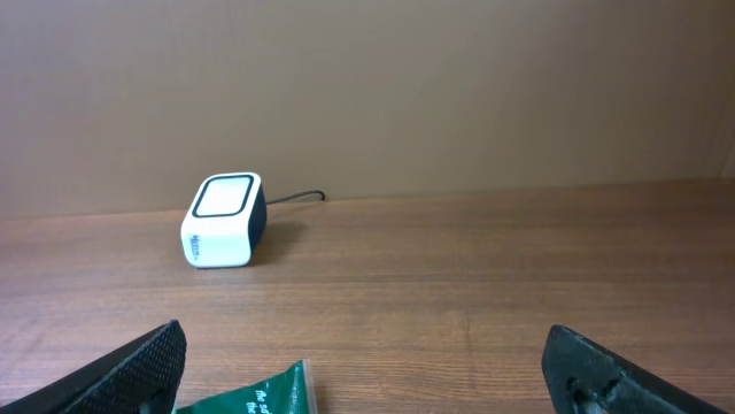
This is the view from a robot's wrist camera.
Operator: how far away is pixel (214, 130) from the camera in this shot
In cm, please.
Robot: Around 60.5 centimeters.
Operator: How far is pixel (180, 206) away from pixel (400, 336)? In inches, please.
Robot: Around 19.9 inches.
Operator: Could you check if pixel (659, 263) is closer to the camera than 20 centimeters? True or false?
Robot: False.
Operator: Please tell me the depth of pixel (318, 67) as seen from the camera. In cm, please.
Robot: Around 55.1 centimeters.
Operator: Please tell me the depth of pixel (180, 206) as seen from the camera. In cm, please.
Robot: Around 67.3 centimeters.
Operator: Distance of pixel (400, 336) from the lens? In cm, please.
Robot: Around 34.5 centimeters.
